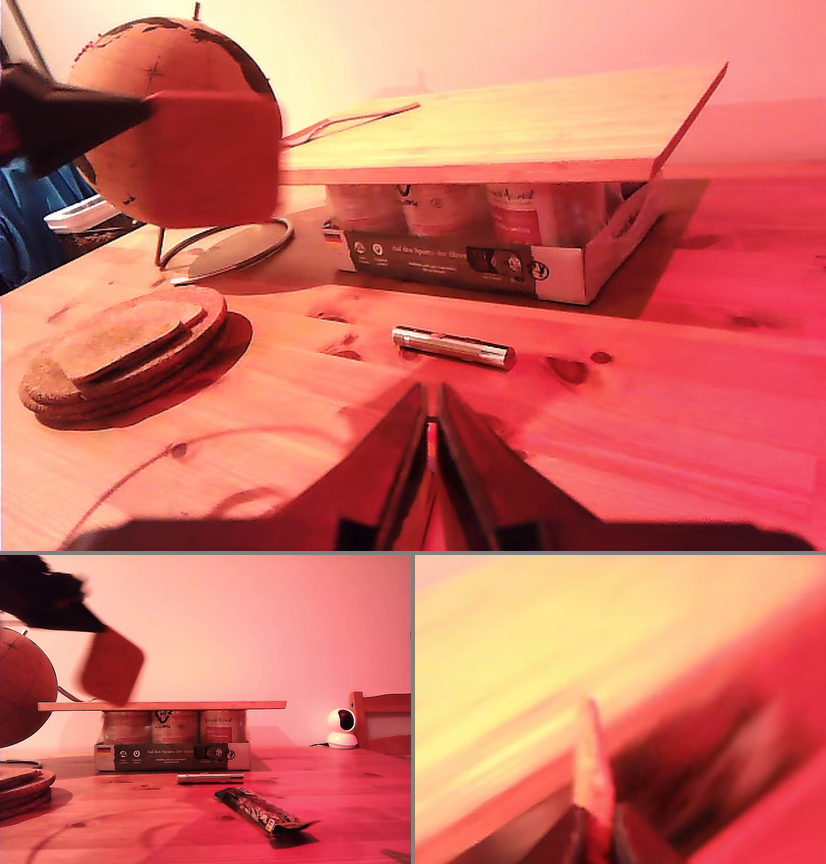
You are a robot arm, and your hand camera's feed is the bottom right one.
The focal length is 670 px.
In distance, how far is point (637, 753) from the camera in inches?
16.78

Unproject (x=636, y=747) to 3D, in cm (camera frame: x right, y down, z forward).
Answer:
(1.0, 2.3, 42.1)

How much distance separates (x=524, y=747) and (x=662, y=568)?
221mm

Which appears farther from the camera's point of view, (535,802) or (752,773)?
(752,773)

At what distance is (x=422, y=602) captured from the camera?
1.845 feet

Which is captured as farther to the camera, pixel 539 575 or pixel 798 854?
pixel 539 575

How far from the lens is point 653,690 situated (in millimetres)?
357

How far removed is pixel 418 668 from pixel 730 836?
237 mm

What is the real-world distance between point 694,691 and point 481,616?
217mm

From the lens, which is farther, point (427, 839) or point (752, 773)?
point (752, 773)

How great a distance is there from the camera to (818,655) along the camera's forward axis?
24.41 inches

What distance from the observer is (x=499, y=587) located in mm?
554

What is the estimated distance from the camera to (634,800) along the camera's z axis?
1.386 feet

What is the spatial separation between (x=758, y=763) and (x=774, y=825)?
0.044m

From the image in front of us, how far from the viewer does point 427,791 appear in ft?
1.067

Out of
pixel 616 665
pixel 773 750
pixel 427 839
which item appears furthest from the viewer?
pixel 773 750

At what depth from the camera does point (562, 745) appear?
13.15 inches

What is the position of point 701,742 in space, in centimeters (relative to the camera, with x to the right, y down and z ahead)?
(5.2, 2.1, 44.0)

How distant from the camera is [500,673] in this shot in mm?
415

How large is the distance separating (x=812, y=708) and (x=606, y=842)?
1.520ft

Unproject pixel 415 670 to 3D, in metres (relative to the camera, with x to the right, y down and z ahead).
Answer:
(-0.138, -0.026, 0.446)

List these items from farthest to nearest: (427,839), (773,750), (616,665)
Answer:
(773,750)
(616,665)
(427,839)

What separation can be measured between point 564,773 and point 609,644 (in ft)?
0.375
